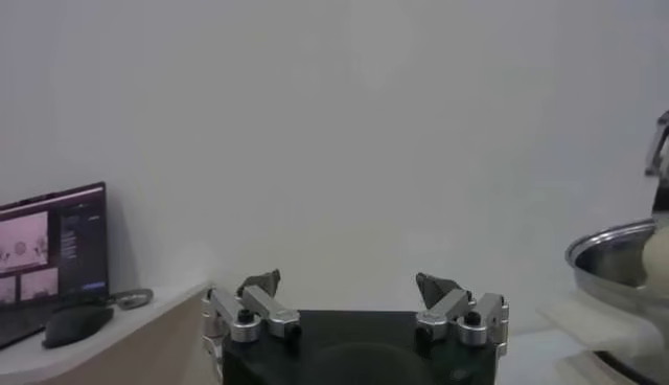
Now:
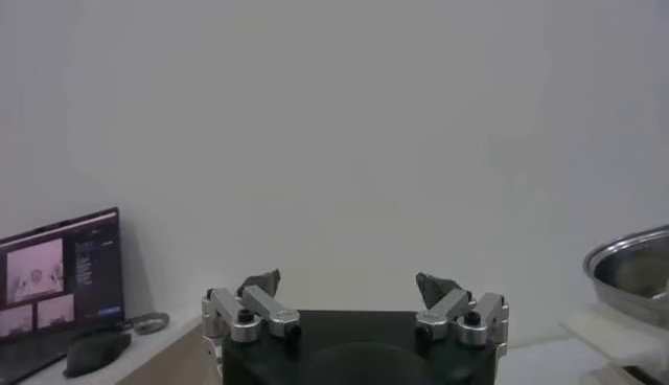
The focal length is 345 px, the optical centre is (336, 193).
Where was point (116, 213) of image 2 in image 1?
[103, 188]
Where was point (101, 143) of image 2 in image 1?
[90, 116]
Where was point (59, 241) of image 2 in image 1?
[44, 214]
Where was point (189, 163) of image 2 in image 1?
[179, 140]
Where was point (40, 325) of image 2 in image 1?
[23, 298]
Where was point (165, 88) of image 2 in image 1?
[157, 61]
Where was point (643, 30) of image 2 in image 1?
[644, 23]
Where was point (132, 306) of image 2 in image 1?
[116, 281]
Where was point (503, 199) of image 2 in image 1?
[493, 189]
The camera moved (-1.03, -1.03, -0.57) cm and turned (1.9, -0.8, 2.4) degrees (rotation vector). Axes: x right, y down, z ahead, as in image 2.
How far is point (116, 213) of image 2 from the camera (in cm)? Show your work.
Same point in image 1: (103, 188)
Lens distortion: small
With the camera's turn undone = (103, 188) rotated by (-1.9, 0.8, -2.4) degrees = (110, 209)
Parallax in x = 110 − 116 = -6 px, too small to triangulate
Depth by eye ≈ 76.1 cm
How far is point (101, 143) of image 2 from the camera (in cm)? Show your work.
Same point in image 1: (90, 116)
Lens distortion: small
With the camera's turn undone = (90, 116) rotated by (-1.9, 0.8, -2.4) degrees = (96, 139)
Parallax in x = 96 − 101 = -5 px, too small to triangulate
Depth by eye ≈ 78.4 cm
